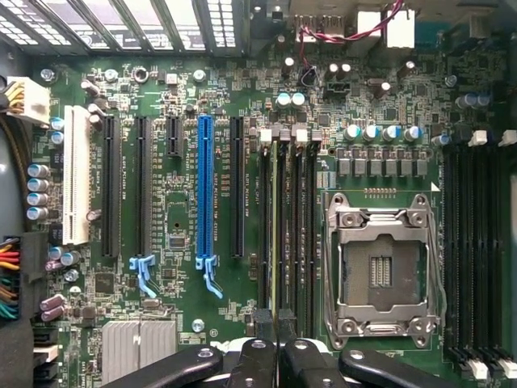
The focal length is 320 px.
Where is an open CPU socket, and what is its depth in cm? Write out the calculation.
Position in the image: (380, 267)
Endpoints: (381, 208), (381, 335)
Apparent span = 335 - 208 = 127 px
Real span ~ 8.4 cm
Depth = focal length * real span / apparent span = 320 * 8.4 / 127 = 21.2 cm
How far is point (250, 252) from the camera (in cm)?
21.1
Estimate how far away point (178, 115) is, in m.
0.212
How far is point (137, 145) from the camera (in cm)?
20.3
